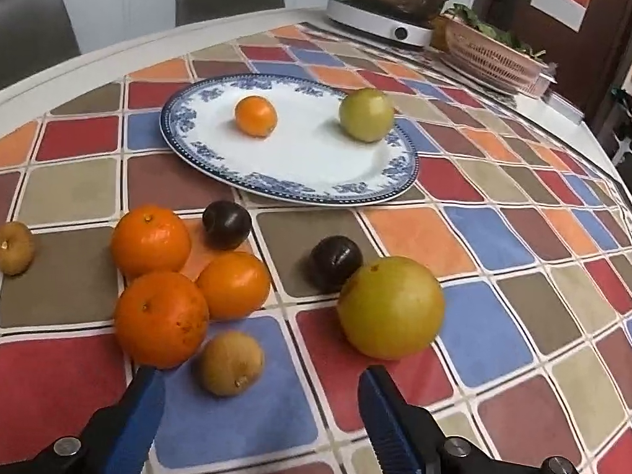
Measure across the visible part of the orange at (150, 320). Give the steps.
Physical size: about 3.8 cm
Opposite edges: (114, 320), (208, 320)
Size in pixels = 208 - 114 = 94 px
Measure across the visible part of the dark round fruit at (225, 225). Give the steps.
Physical size: about 2.6 cm
Opposite edges: (202, 225), (251, 225)
Size in pixels = 251 - 202 = 49 px
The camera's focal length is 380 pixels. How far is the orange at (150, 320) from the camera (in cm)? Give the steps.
Depth = focal length * physical size / size in pixels = 380 * 3.8 / 94 = 15.4 cm
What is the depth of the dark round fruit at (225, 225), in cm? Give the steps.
Depth = focal length * physical size / size in pixels = 380 * 2.6 / 49 = 20.2 cm
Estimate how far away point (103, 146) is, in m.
0.268
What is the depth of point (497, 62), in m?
0.539
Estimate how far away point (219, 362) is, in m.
0.145
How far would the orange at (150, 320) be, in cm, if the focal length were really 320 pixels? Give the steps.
Depth = focal length * physical size / size in pixels = 320 * 3.8 / 94 = 12.9 cm
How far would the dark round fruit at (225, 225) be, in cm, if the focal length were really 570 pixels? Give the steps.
Depth = focal length * physical size / size in pixels = 570 * 2.6 / 49 = 30.2 cm
